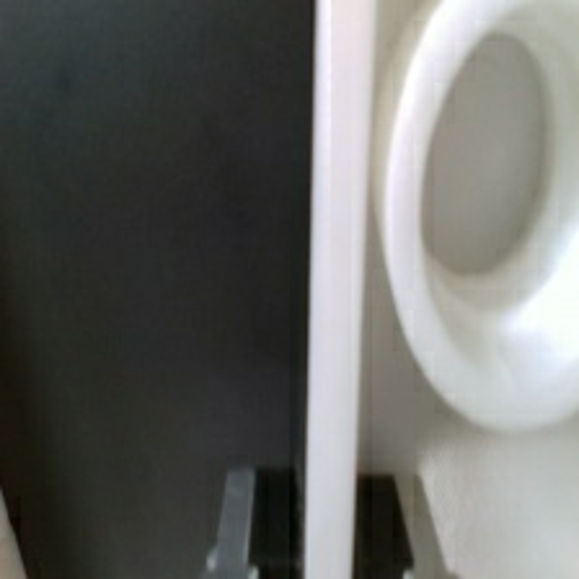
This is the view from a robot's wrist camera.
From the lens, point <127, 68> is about 3.8 inches away.
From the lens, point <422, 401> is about 3.0 inches away.
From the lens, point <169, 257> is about 4.1 inches away.
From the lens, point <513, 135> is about 2.7 inches away.
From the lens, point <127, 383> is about 4.4 inches away.
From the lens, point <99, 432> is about 4.5 inches away.
